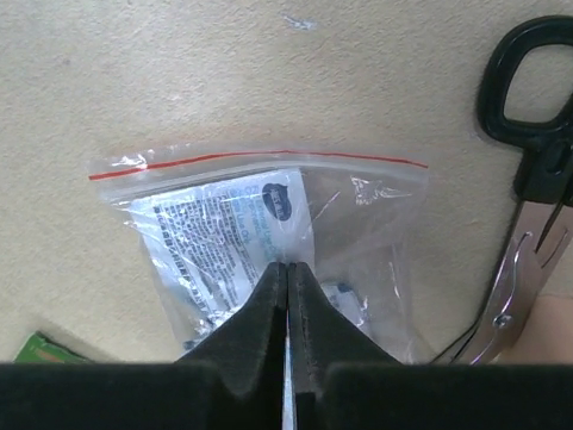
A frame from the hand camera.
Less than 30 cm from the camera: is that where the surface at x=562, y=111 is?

Yes.

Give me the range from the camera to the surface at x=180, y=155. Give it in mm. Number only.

145

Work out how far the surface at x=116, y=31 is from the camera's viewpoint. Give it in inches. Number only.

5.1

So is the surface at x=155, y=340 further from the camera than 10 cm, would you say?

Yes.

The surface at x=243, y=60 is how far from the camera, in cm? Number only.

13.1

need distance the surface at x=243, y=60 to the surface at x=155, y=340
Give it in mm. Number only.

104

